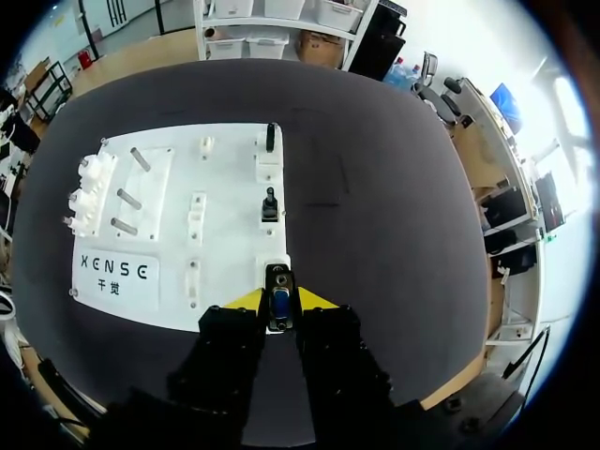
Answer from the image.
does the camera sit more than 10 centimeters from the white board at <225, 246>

Yes

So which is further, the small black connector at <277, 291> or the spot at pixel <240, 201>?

The spot at pixel <240, 201>

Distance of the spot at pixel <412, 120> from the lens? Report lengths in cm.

33.7 centimeters

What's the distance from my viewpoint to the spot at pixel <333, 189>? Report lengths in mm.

240 millimeters

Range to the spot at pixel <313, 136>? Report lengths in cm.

26.2 centimeters

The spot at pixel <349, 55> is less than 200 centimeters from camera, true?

Yes

